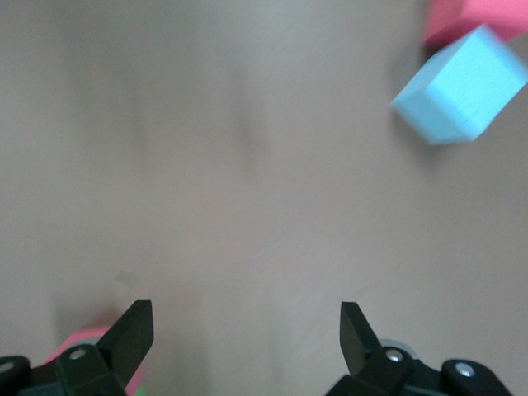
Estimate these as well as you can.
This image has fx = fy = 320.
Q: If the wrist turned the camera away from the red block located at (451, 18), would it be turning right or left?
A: left
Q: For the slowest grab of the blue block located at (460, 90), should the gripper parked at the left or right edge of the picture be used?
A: left
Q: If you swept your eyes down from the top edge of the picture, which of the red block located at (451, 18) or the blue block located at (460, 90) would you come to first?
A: the red block
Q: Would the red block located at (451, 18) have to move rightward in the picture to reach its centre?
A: no
